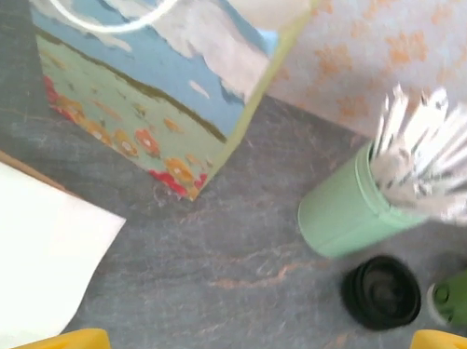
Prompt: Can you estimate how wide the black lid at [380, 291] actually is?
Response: 9.5 cm

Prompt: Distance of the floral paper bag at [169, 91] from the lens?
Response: 33.1 cm

